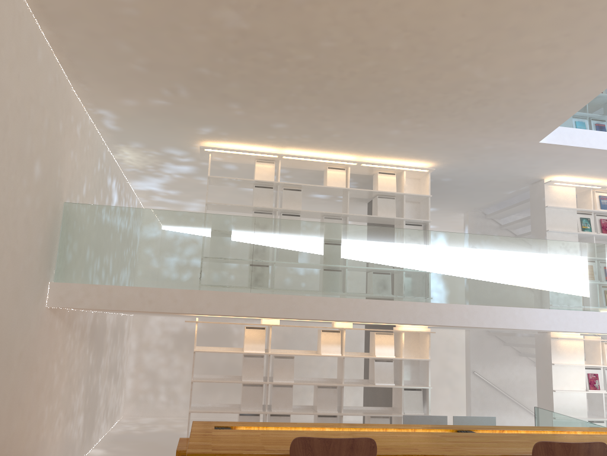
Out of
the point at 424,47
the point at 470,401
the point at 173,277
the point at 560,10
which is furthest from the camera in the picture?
the point at 470,401

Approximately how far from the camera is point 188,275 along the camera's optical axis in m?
5.09

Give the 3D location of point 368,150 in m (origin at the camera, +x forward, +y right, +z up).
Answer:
(6.40, 0.79, 0.94)

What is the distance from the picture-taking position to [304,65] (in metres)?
4.53

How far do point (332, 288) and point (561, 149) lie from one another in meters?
3.18

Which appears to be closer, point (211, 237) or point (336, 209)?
point (211, 237)

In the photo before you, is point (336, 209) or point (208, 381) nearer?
point (208, 381)

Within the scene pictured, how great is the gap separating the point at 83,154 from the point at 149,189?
126 inches

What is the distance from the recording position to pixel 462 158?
21.4ft

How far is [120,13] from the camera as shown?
3898 mm

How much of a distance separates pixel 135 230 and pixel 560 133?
4.74 metres

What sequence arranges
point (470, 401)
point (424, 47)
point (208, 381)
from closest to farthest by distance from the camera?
point (424, 47), point (208, 381), point (470, 401)

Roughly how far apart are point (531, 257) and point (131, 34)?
4.55 metres

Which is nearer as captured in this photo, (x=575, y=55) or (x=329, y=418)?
(x=575, y=55)

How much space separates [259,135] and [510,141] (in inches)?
111

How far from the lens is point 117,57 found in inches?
177

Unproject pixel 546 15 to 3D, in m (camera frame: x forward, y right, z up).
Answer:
(3.82, 1.77, 1.54)

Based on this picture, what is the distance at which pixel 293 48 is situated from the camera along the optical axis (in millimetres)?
4299

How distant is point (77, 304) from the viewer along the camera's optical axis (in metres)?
4.77

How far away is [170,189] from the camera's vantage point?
8.70 metres

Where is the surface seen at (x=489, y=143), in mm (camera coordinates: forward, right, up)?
(5993, 2125, 956)

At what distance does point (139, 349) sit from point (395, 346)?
17.5 feet

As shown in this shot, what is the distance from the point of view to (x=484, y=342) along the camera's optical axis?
8950mm
